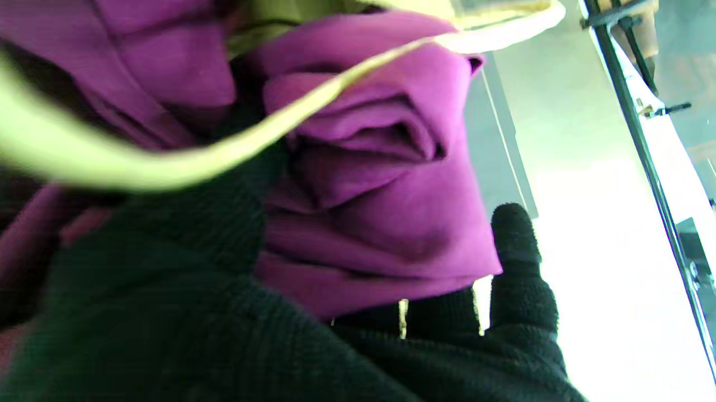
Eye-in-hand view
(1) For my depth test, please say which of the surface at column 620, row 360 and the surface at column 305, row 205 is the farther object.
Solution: The surface at column 620, row 360
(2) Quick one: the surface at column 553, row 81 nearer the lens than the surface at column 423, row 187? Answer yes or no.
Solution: No
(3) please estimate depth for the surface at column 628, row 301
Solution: 498 mm
